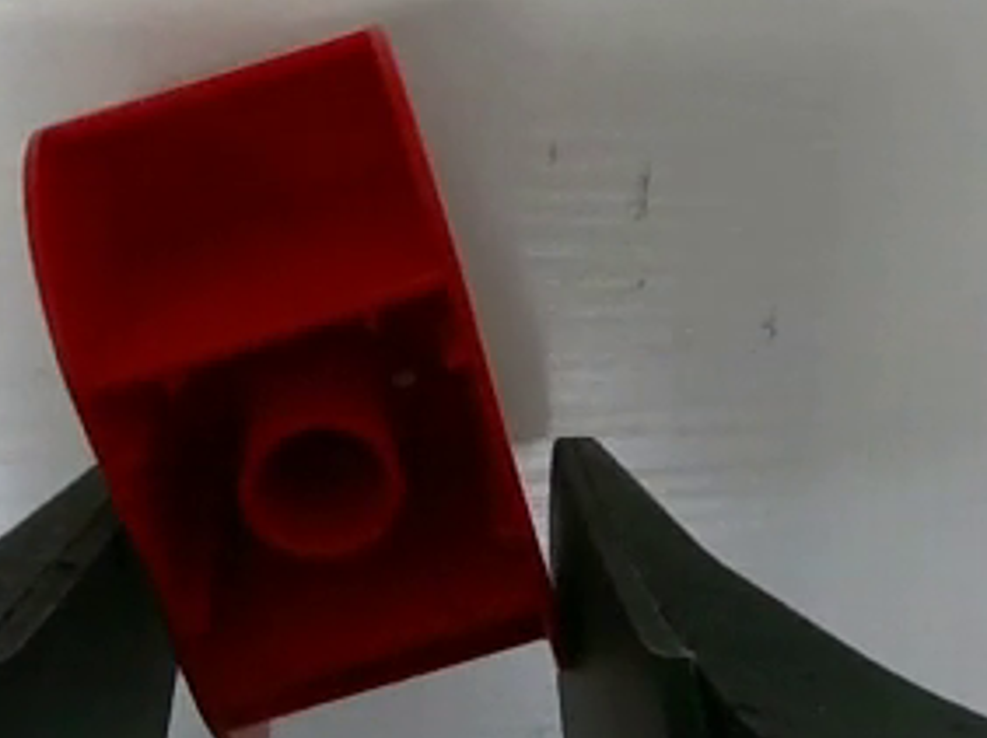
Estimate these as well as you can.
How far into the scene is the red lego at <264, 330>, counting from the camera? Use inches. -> 4.4
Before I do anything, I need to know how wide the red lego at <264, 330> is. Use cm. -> 3.3
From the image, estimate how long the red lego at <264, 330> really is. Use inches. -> 2.2
